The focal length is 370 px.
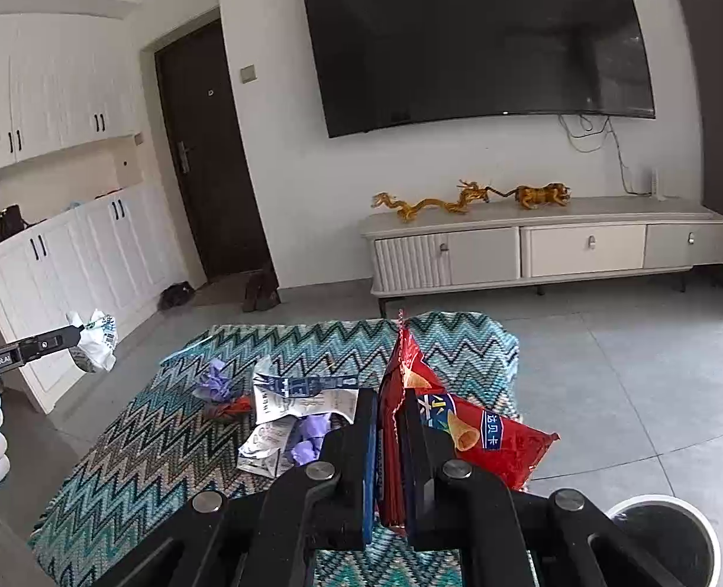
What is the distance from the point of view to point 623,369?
38.71 inches

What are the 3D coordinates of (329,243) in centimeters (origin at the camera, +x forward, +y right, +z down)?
(184.5, -16.5, -25.3)

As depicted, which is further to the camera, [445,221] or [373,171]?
[373,171]

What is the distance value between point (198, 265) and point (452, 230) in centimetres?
219.5

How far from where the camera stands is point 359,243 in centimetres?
180.5

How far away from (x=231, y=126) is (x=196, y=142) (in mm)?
343

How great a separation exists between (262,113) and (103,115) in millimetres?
1375

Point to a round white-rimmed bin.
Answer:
[670, 540]

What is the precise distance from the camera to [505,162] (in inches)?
58.76

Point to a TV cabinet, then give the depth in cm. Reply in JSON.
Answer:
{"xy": [545, 244], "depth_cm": 135.9}

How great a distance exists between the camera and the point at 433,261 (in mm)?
1479

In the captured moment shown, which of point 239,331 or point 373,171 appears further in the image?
point 373,171

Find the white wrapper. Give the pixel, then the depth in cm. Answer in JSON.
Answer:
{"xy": [96, 341], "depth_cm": 26.8}

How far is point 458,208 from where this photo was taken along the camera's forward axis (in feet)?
5.004

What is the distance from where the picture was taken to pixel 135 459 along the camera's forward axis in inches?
16.20

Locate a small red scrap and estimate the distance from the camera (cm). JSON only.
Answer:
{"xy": [235, 406], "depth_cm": 46.5}

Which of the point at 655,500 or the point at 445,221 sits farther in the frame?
the point at 445,221

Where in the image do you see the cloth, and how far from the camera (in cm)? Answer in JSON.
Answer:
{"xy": [125, 474], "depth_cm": 38.2}

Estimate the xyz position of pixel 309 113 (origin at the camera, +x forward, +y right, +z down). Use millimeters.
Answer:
(1582, -259, -862)

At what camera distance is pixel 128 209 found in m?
2.168

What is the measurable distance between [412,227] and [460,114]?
0.563 metres

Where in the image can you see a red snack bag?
(486, 433)

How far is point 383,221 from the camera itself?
1.578 metres
